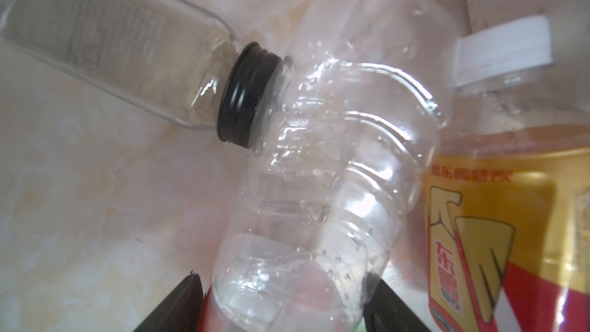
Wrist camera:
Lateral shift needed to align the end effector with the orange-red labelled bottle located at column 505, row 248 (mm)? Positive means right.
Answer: 80
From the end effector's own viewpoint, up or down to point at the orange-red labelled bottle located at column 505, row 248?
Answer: up
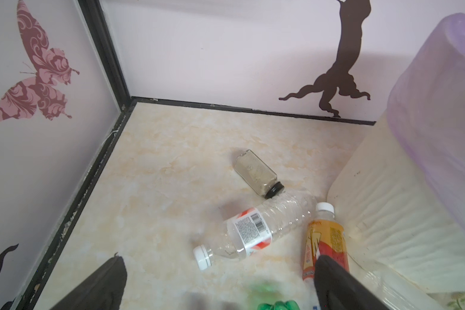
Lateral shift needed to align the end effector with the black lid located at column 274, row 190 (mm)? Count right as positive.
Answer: 109
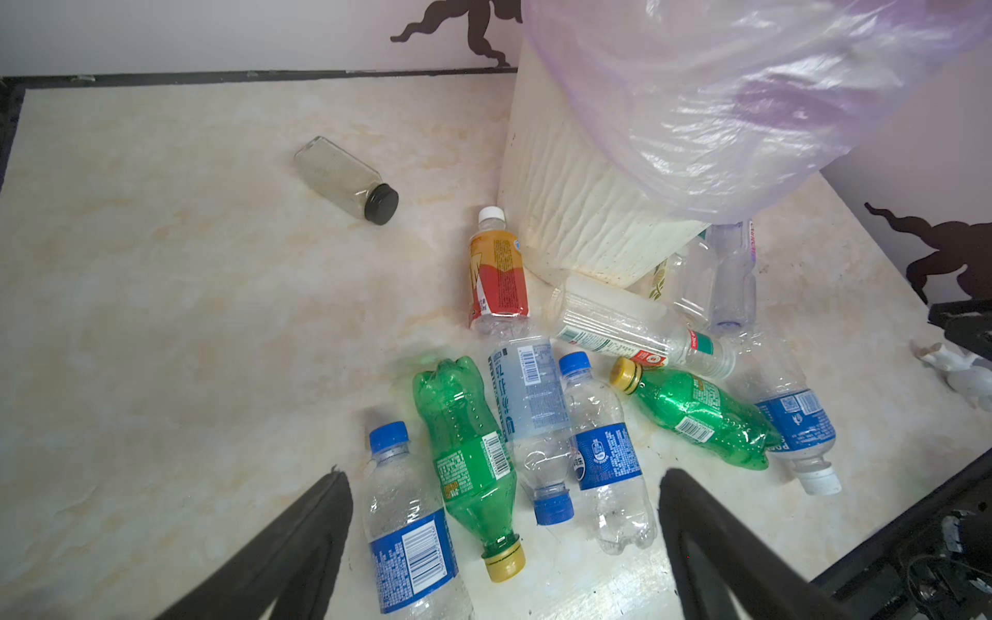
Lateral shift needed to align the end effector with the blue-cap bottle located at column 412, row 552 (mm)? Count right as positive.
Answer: -60
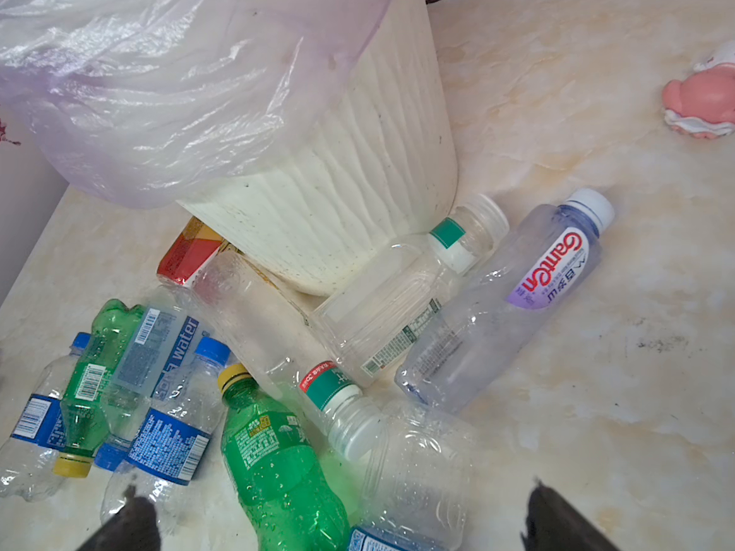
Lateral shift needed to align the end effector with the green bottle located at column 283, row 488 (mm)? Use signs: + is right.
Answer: -42
